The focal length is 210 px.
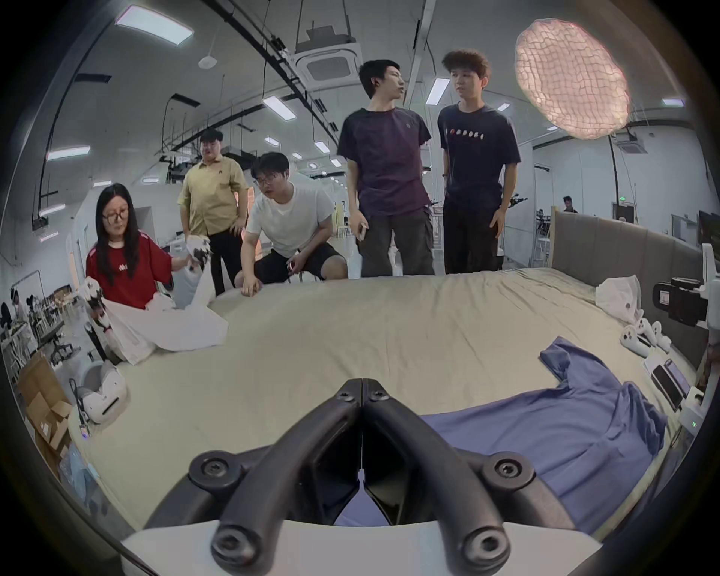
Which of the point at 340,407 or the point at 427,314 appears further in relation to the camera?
the point at 427,314

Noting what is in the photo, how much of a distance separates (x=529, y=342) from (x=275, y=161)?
1222 mm

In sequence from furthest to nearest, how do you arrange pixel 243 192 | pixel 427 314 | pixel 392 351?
pixel 243 192 > pixel 427 314 > pixel 392 351

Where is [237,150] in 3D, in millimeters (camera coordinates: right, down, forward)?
(-3811, -4306, 4971)

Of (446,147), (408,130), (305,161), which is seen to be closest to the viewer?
(408,130)

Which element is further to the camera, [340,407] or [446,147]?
[446,147]

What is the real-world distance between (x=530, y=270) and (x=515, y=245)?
2.353 m

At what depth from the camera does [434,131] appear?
472.8cm

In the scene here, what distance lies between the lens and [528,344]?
1.398 feet

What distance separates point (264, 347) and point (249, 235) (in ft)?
2.885

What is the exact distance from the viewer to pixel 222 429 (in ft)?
0.914

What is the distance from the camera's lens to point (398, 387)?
1.246ft

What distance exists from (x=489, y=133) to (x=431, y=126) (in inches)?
223.56

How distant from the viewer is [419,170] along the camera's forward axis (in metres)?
0.924

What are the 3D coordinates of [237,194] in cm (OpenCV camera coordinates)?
(-100.4, -77.2, 143.9)

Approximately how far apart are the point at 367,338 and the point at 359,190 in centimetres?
77.0

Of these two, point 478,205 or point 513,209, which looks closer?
point 478,205

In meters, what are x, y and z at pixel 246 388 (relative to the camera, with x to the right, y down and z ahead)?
(-0.248, 0.218, 0.388)

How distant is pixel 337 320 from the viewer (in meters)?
0.673

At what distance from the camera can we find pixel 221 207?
4.523ft

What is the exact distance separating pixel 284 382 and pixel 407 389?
25.7 cm

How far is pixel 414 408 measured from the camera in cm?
32.7

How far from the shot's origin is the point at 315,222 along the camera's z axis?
4.077 ft
